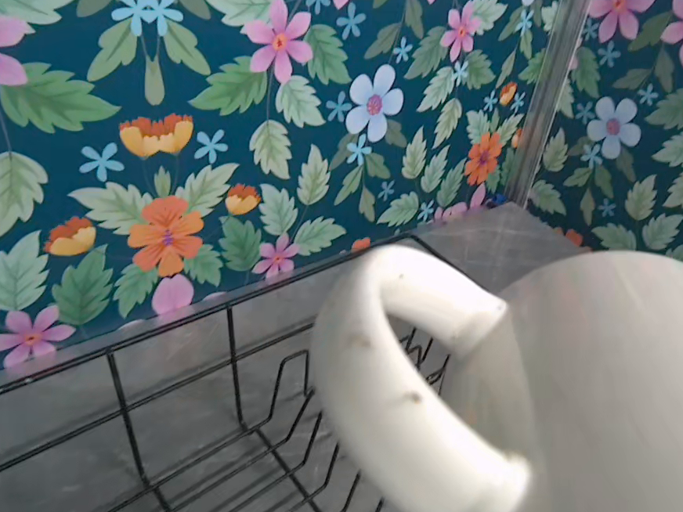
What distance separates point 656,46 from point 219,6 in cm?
58.9

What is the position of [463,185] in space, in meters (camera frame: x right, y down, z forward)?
(0.194, -0.104, 0.806)

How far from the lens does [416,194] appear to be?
0.747 m

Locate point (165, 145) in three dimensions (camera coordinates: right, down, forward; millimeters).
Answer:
(-150, -94, 515)

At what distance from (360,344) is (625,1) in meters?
0.834

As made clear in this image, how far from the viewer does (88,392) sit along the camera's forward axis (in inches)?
20.19

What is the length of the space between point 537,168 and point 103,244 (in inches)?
26.24

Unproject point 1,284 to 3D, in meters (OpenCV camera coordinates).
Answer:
(-0.268, 0.021, 0.500)

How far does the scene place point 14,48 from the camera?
1.388 feet

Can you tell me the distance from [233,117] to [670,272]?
497 millimetres

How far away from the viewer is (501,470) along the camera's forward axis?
0.206 feet

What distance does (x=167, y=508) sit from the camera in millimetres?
425

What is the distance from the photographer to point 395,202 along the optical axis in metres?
0.729

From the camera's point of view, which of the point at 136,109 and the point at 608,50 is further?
the point at 608,50

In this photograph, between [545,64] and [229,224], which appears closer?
[229,224]

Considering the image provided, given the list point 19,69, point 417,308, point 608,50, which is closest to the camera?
point 417,308

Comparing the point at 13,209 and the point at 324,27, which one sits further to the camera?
the point at 324,27

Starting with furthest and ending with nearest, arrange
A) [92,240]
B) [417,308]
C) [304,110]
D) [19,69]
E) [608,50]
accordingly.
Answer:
[608,50], [304,110], [92,240], [19,69], [417,308]

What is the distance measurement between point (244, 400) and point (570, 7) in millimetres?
684

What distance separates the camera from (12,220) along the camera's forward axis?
0.480m

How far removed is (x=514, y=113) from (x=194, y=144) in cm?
49.6

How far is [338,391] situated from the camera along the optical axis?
0.070m

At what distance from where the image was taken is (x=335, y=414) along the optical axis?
0.070 m
